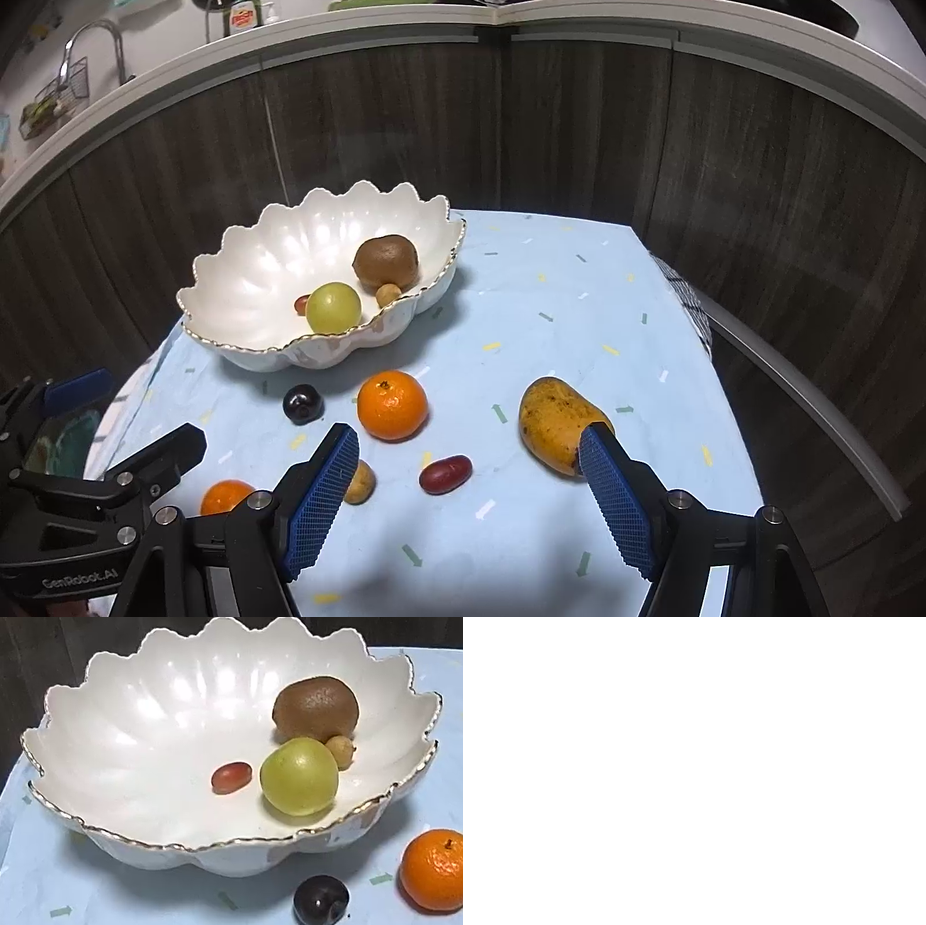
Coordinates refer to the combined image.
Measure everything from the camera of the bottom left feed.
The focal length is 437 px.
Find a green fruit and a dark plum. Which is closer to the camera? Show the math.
Green fruit: pixel (297, 775), depth ≈ 25.2 cm
Dark plum: pixel (321, 903), depth ≈ 21.9 cm
Compare the depths: 21.9 < 25.2
Answer: dark plum
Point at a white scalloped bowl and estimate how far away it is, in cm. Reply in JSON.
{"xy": [147, 721], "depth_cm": 35.8}
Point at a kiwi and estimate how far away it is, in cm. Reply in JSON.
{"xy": [315, 708], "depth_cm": 30.0}
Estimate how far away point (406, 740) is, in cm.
28.4
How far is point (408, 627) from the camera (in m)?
0.601
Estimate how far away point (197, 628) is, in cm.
59.7
